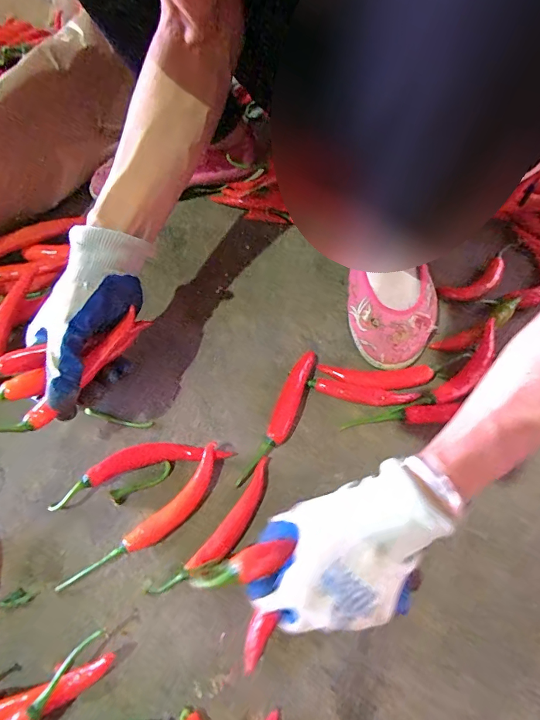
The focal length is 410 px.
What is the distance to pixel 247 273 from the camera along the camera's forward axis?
0.491 metres

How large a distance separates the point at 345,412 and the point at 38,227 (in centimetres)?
41.2

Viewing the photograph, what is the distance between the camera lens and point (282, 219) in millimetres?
524

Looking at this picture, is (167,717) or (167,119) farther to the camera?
(167,119)

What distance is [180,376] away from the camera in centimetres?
42.3

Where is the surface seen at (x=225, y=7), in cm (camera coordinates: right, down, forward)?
(-3.5, -27.9, 32.1)

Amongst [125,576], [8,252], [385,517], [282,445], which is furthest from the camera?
[8,252]

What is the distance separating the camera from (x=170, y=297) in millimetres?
466

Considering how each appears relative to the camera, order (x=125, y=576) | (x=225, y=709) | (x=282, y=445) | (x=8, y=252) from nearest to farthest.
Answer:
(x=225, y=709) < (x=125, y=576) < (x=282, y=445) < (x=8, y=252)

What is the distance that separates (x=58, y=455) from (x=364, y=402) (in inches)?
11.75

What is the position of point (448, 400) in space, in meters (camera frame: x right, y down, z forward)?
(0.174, 0.040, 0.397)

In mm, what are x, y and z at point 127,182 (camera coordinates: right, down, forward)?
(-117, -146, 334)

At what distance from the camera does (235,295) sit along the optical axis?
47.5 cm

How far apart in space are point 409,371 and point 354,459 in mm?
110

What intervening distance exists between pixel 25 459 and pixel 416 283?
0.425 m

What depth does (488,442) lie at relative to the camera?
271 mm

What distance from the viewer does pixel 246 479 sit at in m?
0.369

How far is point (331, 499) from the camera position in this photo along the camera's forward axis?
0.960ft

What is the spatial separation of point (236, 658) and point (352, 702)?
8.9 centimetres

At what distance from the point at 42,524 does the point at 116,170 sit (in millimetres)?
309

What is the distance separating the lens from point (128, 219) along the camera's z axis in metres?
0.339

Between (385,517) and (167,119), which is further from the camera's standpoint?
(167,119)

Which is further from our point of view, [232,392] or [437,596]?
[232,392]
